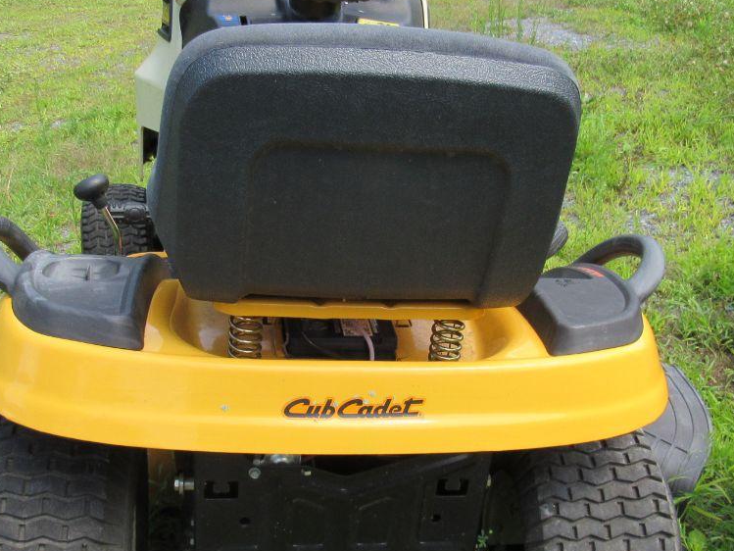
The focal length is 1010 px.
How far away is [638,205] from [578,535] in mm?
2794

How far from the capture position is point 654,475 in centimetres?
190

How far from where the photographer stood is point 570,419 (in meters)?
1.69

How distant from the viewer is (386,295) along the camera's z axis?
62.3 inches

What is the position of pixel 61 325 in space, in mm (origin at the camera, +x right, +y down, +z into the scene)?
(-509, 85, 1681)

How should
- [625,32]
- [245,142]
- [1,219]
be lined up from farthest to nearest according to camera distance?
[625,32] → [1,219] → [245,142]

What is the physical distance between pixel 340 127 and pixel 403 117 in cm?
9

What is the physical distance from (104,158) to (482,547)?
3676 mm

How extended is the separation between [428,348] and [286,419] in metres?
0.49

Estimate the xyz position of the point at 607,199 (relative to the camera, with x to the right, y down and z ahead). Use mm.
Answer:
(1052, -329, 4425)

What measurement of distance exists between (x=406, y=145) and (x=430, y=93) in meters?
0.08

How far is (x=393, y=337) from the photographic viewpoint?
2076 millimetres

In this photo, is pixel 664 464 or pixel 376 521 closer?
pixel 376 521

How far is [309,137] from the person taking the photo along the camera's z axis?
1381 mm

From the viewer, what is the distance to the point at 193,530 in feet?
6.05

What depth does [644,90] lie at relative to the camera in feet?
18.5

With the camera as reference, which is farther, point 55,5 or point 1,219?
point 55,5

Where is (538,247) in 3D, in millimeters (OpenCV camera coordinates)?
(260, -41, 1528)

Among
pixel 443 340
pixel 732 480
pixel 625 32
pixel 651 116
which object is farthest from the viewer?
pixel 625 32

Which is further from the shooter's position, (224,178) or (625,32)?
(625,32)

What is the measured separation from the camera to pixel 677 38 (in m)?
6.78

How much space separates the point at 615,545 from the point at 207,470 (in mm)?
758

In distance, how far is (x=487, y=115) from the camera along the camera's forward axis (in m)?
1.37
